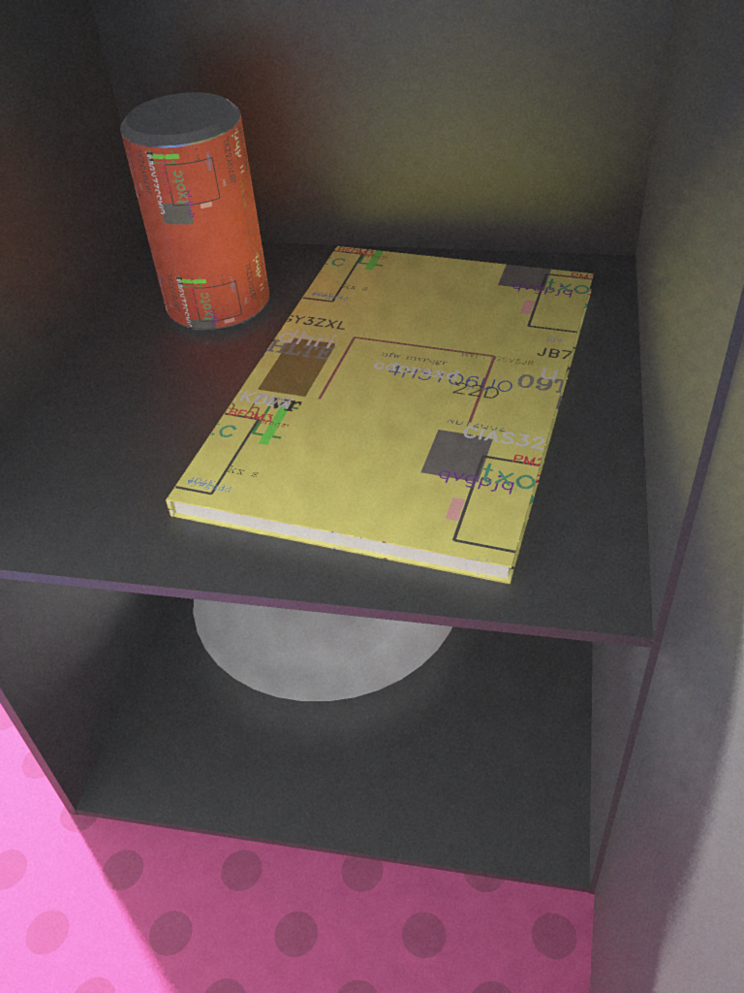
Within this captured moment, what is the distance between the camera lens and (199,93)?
0.514m

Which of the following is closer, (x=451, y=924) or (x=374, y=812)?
(x=451, y=924)

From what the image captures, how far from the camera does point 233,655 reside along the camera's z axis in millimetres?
671

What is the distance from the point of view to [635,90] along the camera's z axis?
1.713ft

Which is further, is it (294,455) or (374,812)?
(374,812)

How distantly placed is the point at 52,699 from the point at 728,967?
1.507ft

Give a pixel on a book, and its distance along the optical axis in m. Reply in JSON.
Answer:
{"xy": [398, 412], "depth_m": 0.473}

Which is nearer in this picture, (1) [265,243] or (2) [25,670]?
(2) [25,670]

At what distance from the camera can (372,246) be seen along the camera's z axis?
0.622 metres

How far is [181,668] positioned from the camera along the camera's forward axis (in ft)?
2.249

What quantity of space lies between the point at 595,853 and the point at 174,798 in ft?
0.901

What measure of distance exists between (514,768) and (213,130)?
43.7 centimetres

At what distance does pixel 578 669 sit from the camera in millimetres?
663

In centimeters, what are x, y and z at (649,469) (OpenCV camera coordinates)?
(13.2, -1.3, 43.3)

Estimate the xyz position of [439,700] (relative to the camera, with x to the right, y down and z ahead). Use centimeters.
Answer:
(4.8, 14.6, 65.2)

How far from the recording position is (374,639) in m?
0.689

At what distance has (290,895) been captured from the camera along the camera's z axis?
1.855 ft

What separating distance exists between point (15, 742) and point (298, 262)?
0.397 meters
